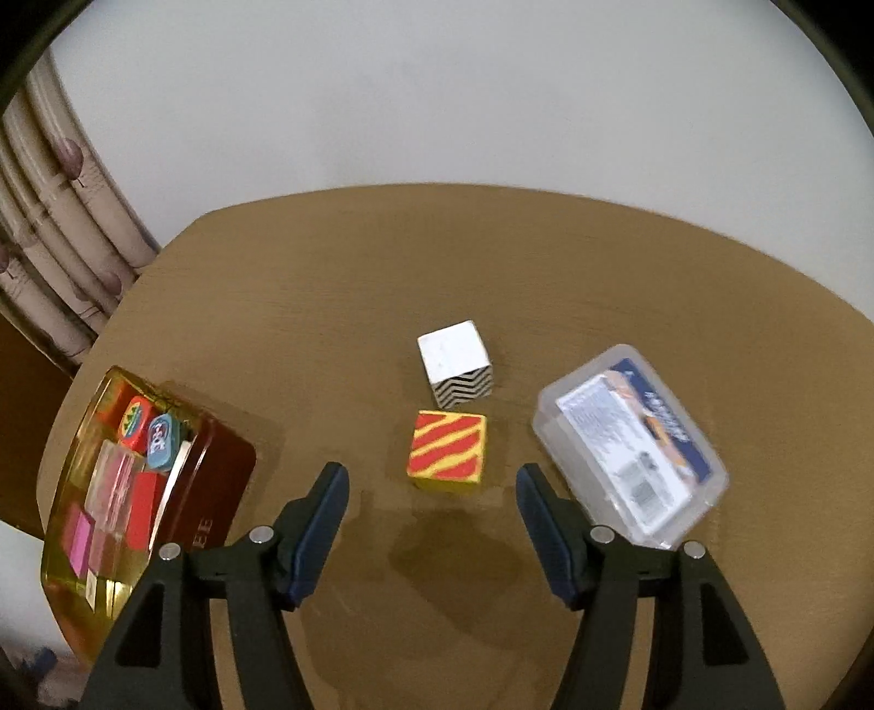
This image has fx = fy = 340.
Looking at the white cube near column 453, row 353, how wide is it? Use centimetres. About 3.4 centimetres.
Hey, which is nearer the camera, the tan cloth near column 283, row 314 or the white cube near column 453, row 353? The white cube.
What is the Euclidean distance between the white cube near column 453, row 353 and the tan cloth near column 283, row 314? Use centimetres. About 16.6 centimetres.
